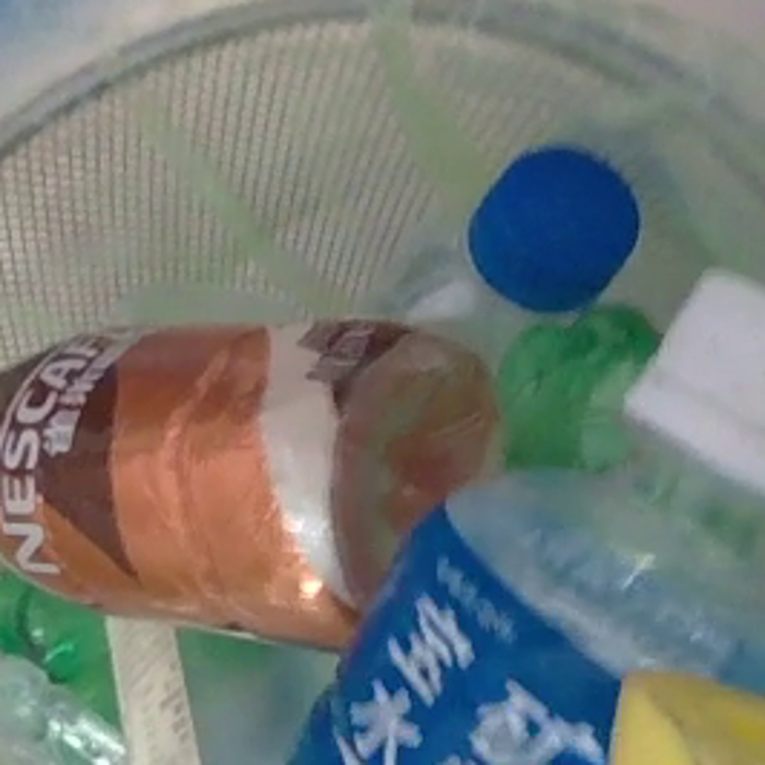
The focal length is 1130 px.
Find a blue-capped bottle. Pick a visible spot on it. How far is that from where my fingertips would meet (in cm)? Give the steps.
Where the fingertips would meet: at (286, 726), depth ≈ 9.4 cm
Blue-capped bottle: at (553, 228), depth ≈ 21.5 cm
Forward = object depth - fingertip depth = 21.5 - 9.4 = 12.1 cm
Right of the fingertips ≈ 5.2 cm
Down from the fingertips ≈ -5.1 cm
Distance = √(forward² + right² + down²) = √(12.1² + 5.2² + (-5.1)²) = 14.1 cm
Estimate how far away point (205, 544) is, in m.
0.180
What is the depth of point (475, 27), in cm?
21.5
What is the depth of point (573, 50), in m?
0.198
